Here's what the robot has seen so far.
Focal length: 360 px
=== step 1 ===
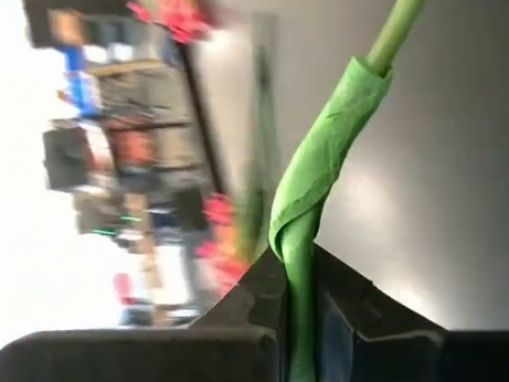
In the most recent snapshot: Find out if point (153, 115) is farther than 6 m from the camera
nope
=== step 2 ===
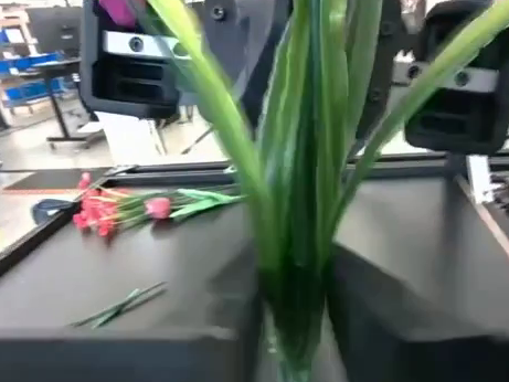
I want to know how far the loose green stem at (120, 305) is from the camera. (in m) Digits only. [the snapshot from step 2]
0.44
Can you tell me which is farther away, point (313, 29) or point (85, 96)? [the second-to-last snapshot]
point (85, 96)
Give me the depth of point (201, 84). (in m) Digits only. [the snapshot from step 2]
0.09
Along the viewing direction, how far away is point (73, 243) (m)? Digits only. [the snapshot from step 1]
3.27
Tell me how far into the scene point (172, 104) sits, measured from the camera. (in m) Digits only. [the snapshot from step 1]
3.68
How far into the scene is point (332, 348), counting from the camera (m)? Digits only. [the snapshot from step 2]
0.35
